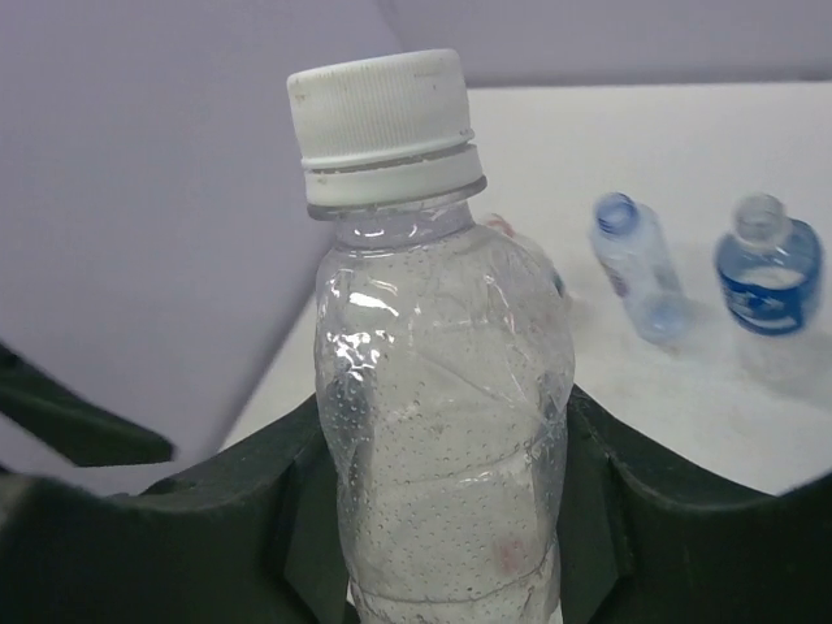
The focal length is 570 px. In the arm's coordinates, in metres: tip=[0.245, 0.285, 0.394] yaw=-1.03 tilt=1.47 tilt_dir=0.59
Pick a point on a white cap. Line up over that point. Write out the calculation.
White cap: pixel (380, 109)
Going straight down, the gripper lands at: (696, 577)
Gap right in the picture ≈ 0.027 m (measured in the arm's xy plane; from this camera angle, the point appears left of the landing spot)
Gap up in the picture ≈ 0.010 m
Picture right, in the arm's axes = (cos(yaw), sin(yaw)) = (cos(-1.03), sin(-1.03)) = (0.515, -0.857)
Picture up, in the arm's axes = (-sin(yaw), cos(yaw)) = (0.857, 0.515)
Move = gap right * picture right + gap up * picture up = 0.027 * (0.515, -0.857) + 0.010 * (0.857, 0.515) = (0.022, -0.018) m
Target = tip + move = (0.245, 0.285) + (0.022, -0.018) = (0.267, 0.267) m
Length of the move = sqrt(0.022^2 + (-0.018)^2) = 0.028 m
Lined up before the move (within 0.02 m)? 0.028 >= 0.02, so no
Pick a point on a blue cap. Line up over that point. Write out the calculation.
Blue cap: pixel (614, 211)
Going straight down, the gripper lands at: (696, 577)
Gap right in the picture ≈ 0.018 m (measured in the arm's xy plane; from this camera angle, the point appears left of the landing spot)
Gap up in the picture ≈ 0.232 m
Picture right, in the arm's axes = (cos(yaw), sin(yaw)) = (cos(-1.03), sin(-1.03)) = (0.515, -0.857)
Picture up, in the arm's axes = (-sin(yaw), cos(yaw)) = (0.857, 0.515)
Move = gap right * picture right + gap up * picture up = 0.018 * (0.515, -0.857) + 0.232 * (0.857, 0.515) = (0.208, 0.104) m
Target = tip + move = (0.245, 0.285) + (0.208, 0.104) = (0.453, 0.389) m
Length of the move = sqrt(0.208^2 + 0.104^2) = 0.233 m
Lined up before the move (within 0.02 m)? 0.233 >= 0.02, so no
